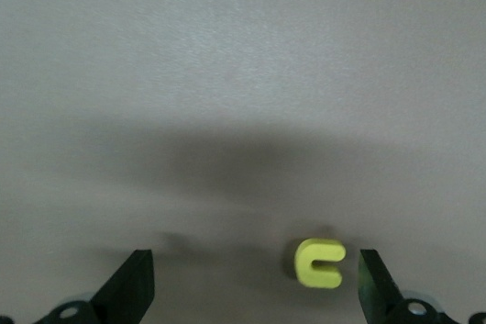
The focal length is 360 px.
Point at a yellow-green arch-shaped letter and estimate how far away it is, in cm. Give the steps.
Pixel: (305, 264)
Edge pixels: (317, 288), (321, 239)
Size in pixels = sqrt((321 - 317)^2 + (288 - 239)^2) = 49 px
Actual size: about 2.5 cm
Distance = focal length * actual size / size in pixels = 360 * 2.5 / 49 = 18.4 cm
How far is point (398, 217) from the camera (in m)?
0.191
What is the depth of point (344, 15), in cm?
18.2
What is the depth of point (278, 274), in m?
0.186
